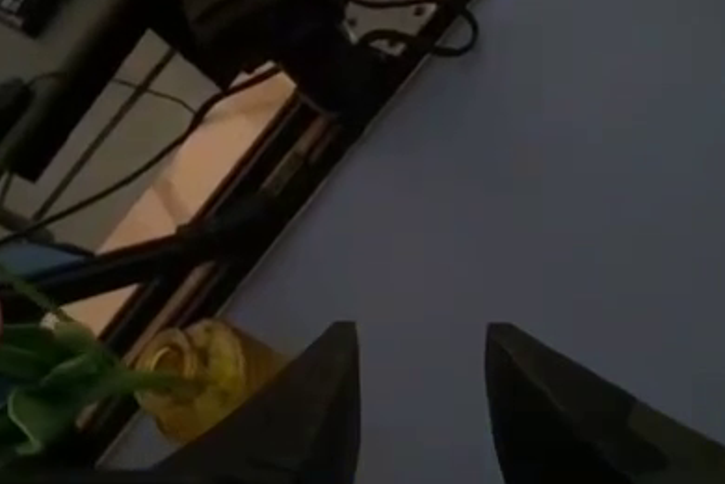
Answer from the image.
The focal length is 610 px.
(1) In the image from the wrist camera, what shift lines the gripper up on the yellow vase? I need it in meters. Count right and down as positive.
Solution: [-0.107, 0.125]
(2) Along the approach vector, what's the offset from the TCP to the yellow vase? I need it in meters.
Solution: 0.195
